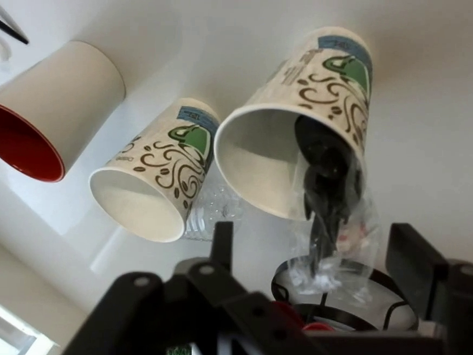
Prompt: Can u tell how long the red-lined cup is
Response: About 13.2 cm.

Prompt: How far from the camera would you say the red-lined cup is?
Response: About 31.3 cm.

